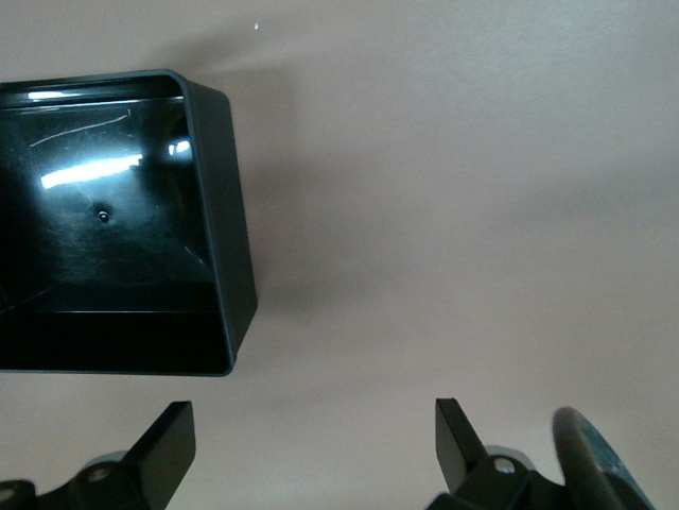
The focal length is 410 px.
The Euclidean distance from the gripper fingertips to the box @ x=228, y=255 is 0.198 meters.
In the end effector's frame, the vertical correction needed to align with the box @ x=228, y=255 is 0.041 meters up.
